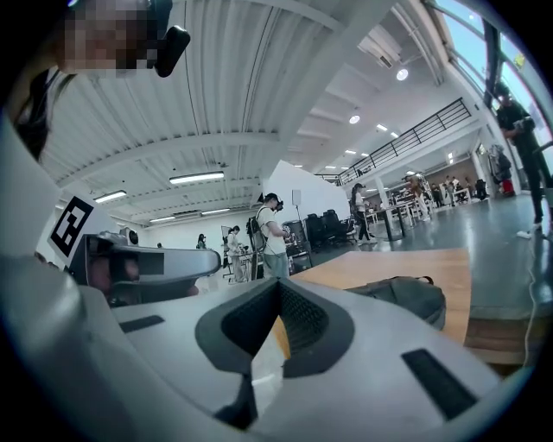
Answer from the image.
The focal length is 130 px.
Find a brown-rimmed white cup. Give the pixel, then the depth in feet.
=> brown-rimmed white cup not visible
